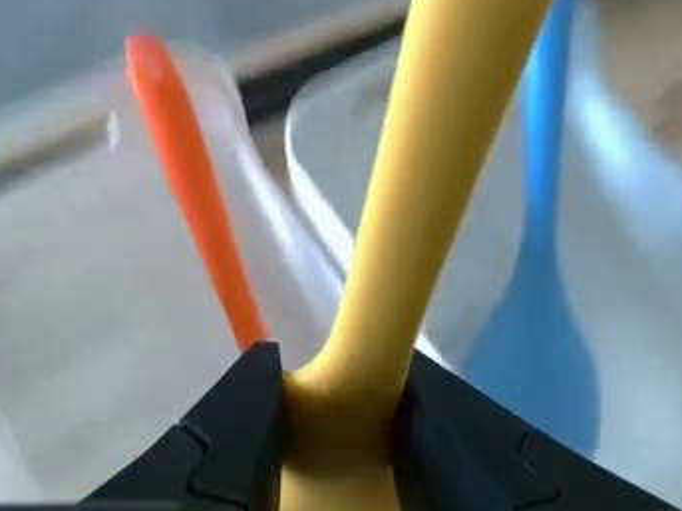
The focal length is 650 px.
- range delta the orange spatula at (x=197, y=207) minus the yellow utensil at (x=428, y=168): 16.3 cm
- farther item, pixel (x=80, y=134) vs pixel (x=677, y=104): pixel (x=677, y=104)
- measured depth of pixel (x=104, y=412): 24.6 cm
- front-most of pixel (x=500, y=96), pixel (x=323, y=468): pixel (x=500, y=96)
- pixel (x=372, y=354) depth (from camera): 7.7 cm
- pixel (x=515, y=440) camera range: 7.3 cm
